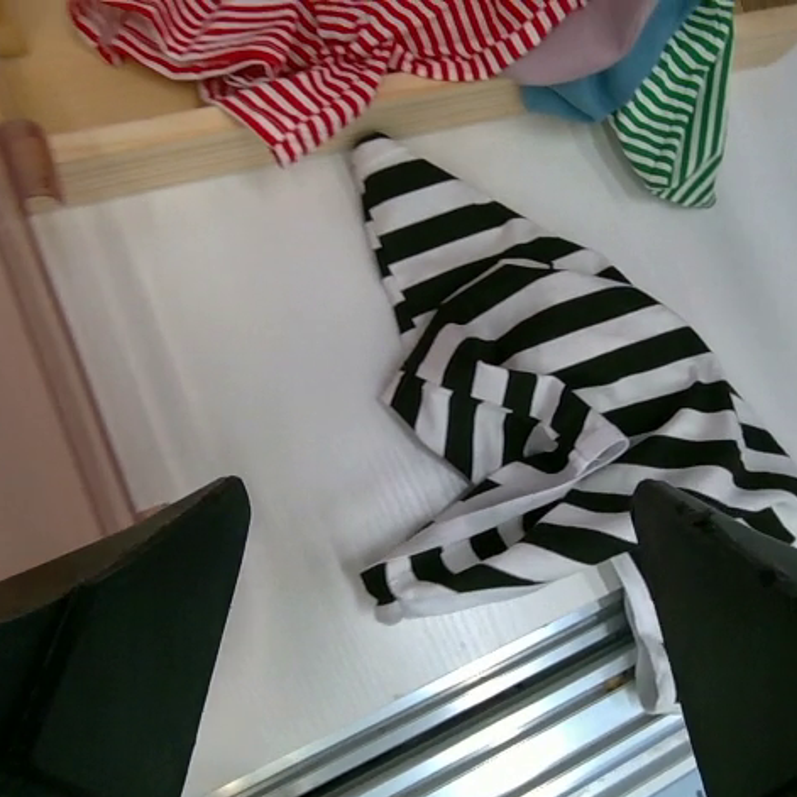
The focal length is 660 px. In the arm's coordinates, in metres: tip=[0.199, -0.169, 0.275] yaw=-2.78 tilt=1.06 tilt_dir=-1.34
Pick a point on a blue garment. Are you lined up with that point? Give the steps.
Blue garment: at (593, 97)
Going straight down, the gripper lands at: (347, 519)
Error right in the image ≈ 0.142 m
Error up in the image ≈ 0.273 m
Image right, in the arm's axes = (cos(yaw), sin(yaw)) = (cos(-2.78), sin(-2.78)) = (-0.935, -0.354)
Image up, in the arm's axes = (-sin(yaw), cos(yaw)) = (0.354, -0.935)
Move = error right * image right + error up * image up = 0.142 * (-0.935, -0.354) + 0.273 * (0.354, -0.935) = (-0.036, -0.306) m
Target = tip + move = (0.199, -0.169) + (-0.036, -0.306) = (0.163, -0.475) m
Distance to move = sqrt((-0.036)^2 + (-0.306)^2) = 0.308 m
Lined up (within 0.02 m)? 0.308 >= 0.02, so no
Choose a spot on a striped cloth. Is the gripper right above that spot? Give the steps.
Striped cloth: at (562, 390)
Going straight down, the gripper lands at: (347, 519)
Error right in the image ≈ 0.117 m
Error up in the image ≈ 0.077 m
Image right, in the arm's axes = (cos(yaw), sin(yaw)) = (cos(-2.78), sin(-2.78)) = (-0.935, -0.354)
Image up, in the arm's axes = (-sin(yaw), cos(yaw)) = (0.354, -0.935)
Move = error right * image right + error up * image up = 0.117 * (-0.935, -0.354) + 0.077 * (0.354, -0.935) = (-0.082, -0.113) m
Target = tip + move = (0.199, -0.169) + (-0.082, -0.113) = (0.117, -0.282) m
Distance to move = sqrt((-0.082)^2 + (-0.113)^2) = 0.140 m
Lined up (within 0.02 m)? 0.140 >= 0.02, so no
